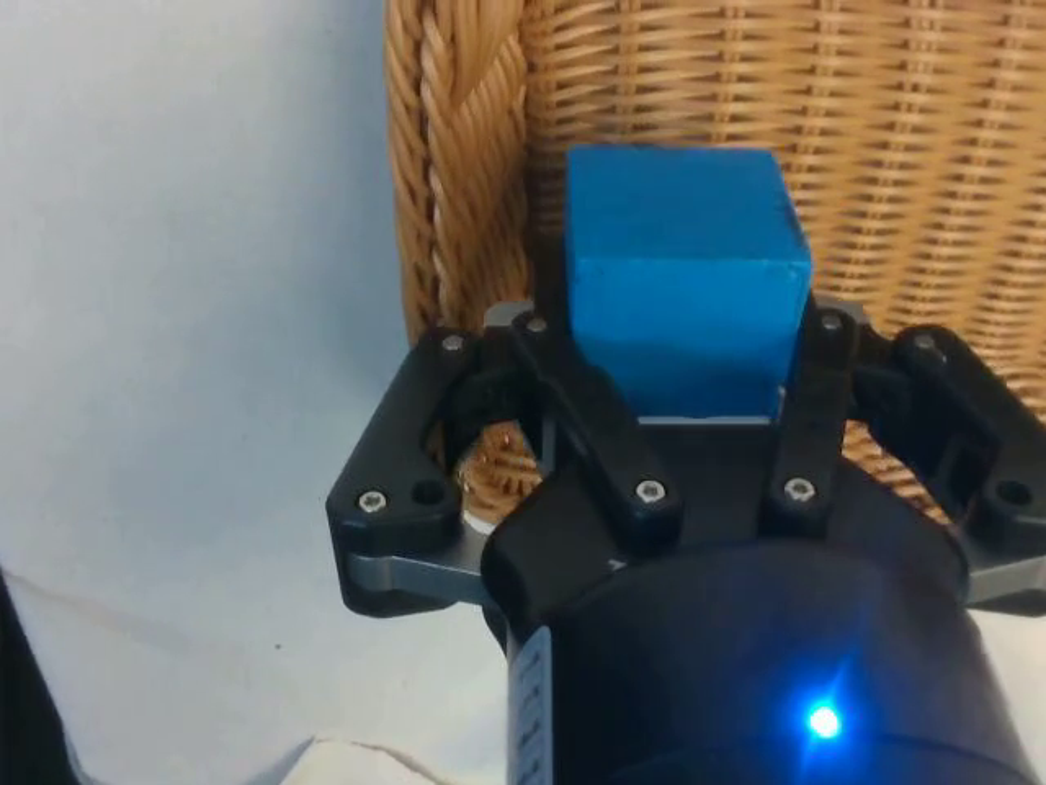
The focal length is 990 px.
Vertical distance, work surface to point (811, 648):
206 mm
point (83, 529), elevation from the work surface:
0 mm
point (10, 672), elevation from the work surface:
0 mm
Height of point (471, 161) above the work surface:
47 mm
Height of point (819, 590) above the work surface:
198 mm
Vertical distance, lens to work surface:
267 mm
